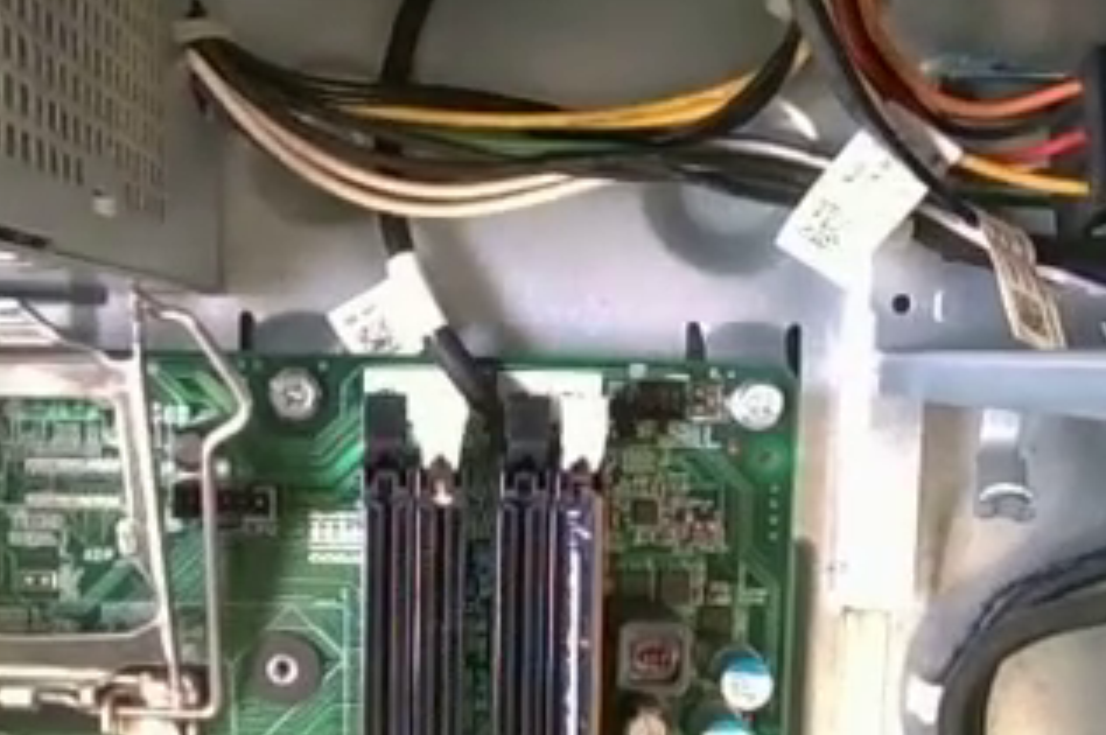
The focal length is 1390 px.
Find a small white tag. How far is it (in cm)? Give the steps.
Location: (866, 194)
Edges: (813, 269), (893, 154)
Span in pixels = sqrt((893 - 813)**2 + (269 - 154)**2) = 140 px
Physical span ~ 1.9 cm
Depth = focal length * physical span / span in pixels = 1390 * 1.9 / 140 = 18.9 cm
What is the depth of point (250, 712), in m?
0.22
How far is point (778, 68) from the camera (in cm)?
20.1
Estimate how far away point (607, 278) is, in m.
0.22
